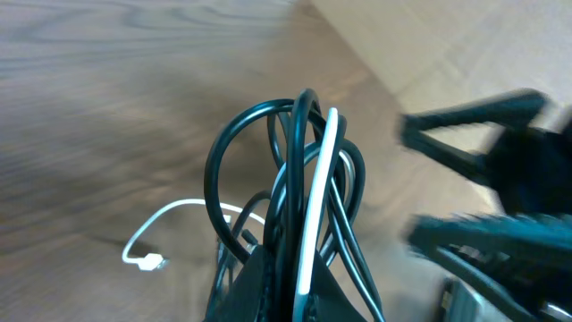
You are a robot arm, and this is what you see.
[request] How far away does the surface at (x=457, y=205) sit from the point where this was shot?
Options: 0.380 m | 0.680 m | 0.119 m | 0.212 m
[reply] 0.680 m
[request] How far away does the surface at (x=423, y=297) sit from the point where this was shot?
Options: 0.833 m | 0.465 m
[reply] 0.465 m
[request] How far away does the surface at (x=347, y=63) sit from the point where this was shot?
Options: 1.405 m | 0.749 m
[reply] 0.749 m
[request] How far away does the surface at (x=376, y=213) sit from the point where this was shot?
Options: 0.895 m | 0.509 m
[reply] 0.509 m
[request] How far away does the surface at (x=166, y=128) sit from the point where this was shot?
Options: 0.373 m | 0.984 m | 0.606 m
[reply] 0.373 m
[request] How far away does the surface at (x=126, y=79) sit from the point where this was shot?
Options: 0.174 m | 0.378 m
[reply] 0.378 m
